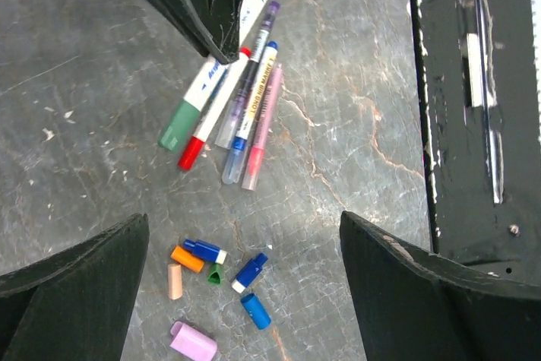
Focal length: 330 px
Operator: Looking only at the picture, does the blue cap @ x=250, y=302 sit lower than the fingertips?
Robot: Yes.
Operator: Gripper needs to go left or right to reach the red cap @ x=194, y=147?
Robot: My answer: left.
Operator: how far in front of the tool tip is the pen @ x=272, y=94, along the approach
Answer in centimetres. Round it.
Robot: That'd be 17 cm.
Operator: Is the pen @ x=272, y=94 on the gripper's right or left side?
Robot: Right, judging by the image.
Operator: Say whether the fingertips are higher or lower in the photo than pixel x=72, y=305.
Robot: In the photo, the fingertips appear higher than pixel x=72, y=305.
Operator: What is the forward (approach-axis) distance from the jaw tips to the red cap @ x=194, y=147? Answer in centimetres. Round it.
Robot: Approx. 13 cm.
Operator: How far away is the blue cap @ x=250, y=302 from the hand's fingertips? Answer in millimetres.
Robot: Something like 178 mm.
